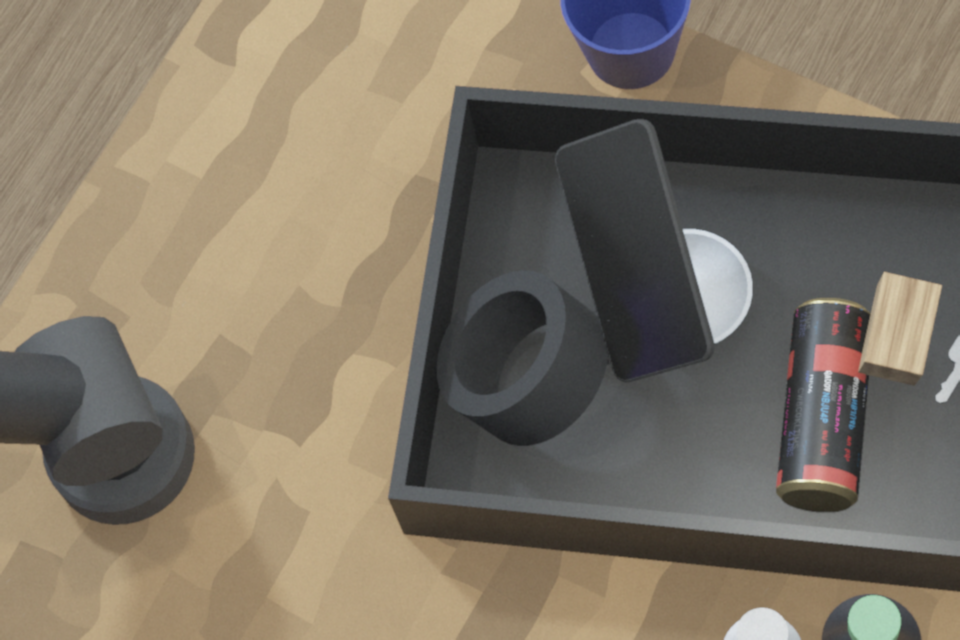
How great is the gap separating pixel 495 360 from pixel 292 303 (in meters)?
0.157

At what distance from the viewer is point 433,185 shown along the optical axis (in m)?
1.743

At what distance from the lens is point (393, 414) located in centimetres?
167.8

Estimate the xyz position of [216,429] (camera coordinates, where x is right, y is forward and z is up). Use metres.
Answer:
(-0.181, 1.688, -0.075)

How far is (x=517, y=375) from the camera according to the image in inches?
65.98

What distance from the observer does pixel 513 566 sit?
162.6 cm

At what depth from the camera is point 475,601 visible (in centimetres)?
162.0

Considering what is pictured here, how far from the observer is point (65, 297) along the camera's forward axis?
174.0cm

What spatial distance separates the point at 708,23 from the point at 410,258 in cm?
116.3

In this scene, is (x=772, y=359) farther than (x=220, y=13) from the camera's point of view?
No

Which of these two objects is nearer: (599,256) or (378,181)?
(599,256)

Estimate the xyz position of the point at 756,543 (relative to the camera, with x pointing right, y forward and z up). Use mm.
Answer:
(175, 1553, -141)

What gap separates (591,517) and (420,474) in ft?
0.445

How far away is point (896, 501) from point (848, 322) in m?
0.122

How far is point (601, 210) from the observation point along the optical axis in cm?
160.1

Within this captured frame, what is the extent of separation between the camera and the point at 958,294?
1664 mm

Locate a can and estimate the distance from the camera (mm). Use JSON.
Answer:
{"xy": [824, 407], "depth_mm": 1587}

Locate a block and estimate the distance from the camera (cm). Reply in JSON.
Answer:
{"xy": [900, 329], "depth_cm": 156.9}
